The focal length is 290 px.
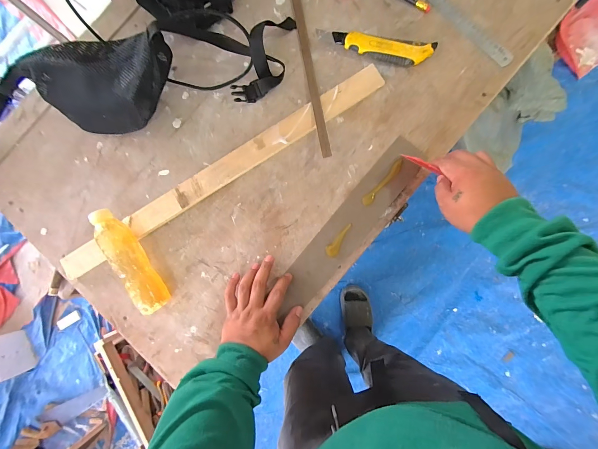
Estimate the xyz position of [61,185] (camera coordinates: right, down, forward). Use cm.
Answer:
(-44.2, -7.2, 53.4)

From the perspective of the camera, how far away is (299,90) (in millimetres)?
503

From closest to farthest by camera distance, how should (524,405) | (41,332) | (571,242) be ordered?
(571,242) → (524,405) → (41,332)

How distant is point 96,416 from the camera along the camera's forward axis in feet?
4.07

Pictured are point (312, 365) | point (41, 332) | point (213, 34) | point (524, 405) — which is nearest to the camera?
point (213, 34)

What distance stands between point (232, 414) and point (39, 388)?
4.937ft

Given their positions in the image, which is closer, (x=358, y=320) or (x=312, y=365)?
(x=312, y=365)

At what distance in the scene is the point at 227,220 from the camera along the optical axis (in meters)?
0.49

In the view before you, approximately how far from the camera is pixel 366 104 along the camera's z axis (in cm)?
48.9

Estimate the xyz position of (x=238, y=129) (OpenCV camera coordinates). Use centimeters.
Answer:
(-10.6, -16.8, 50.6)

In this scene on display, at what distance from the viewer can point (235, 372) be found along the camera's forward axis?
0.38 metres

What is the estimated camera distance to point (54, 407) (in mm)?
1236

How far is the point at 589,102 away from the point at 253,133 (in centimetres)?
148.2

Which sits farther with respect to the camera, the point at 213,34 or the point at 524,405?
the point at 524,405

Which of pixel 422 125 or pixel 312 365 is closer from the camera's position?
pixel 422 125

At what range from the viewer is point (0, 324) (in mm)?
1319

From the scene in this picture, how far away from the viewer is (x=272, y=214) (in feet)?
1.59

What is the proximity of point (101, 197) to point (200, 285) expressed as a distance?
0.24m

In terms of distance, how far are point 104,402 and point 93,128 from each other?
4.162 feet

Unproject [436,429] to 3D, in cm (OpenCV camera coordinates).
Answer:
(13.8, 20.4, 28.7)

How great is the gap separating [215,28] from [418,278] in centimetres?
108.1

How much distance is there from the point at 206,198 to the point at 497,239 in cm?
42.2

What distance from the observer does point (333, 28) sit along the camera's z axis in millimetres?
503
